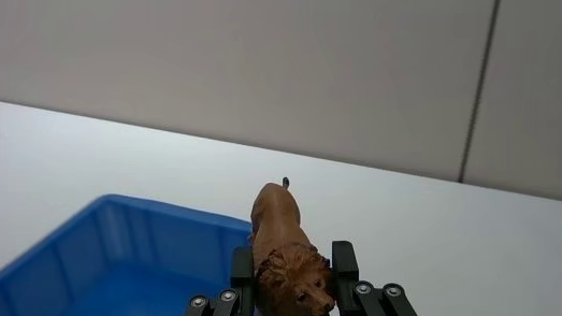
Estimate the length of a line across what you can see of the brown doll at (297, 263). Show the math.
True size: about 2.6 cm
Edges: (254, 268), (325, 260)
Size in pixels = sqrt((325 - 254)^2 + (268 - 260)^2) = 71 px
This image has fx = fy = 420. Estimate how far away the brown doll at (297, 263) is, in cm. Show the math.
Depth = focal length * true size / size in pixels = 420 * 2.6 / 71 = 15.4 cm
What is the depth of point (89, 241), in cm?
37.0
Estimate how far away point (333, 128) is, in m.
0.575
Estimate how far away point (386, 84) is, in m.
0.523
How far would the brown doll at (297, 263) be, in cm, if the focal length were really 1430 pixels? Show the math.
Depth = focal length * true size / size in pixels = 1430 * 2.6 / 71 = 52.4 cm
